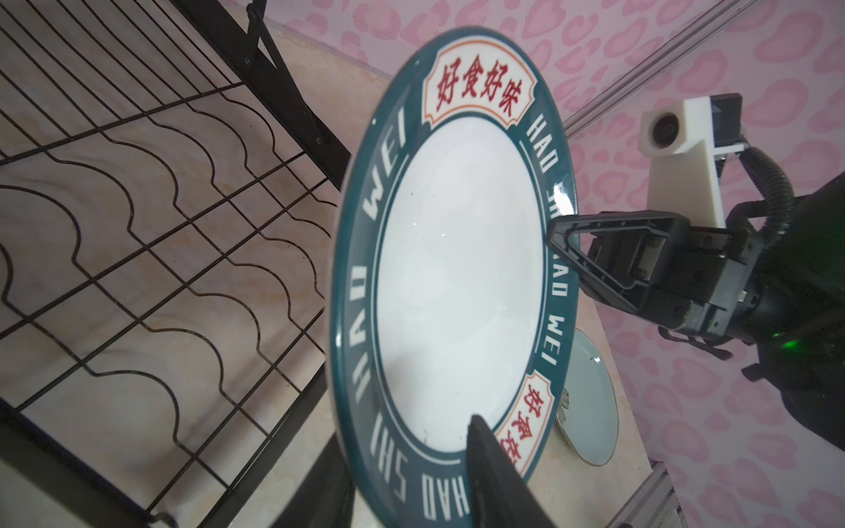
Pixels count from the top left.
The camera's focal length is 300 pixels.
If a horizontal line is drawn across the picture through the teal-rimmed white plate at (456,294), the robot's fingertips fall below it.
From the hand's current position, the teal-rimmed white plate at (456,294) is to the right.
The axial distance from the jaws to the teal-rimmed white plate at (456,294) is 5.6 cm.
